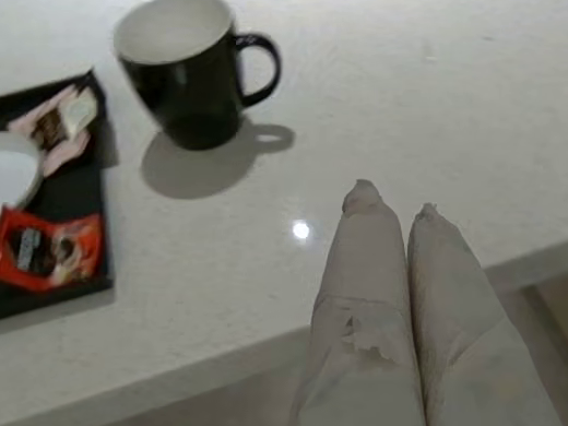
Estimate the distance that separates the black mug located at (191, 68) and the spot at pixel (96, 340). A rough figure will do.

20 cm

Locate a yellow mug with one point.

yellow mug not found

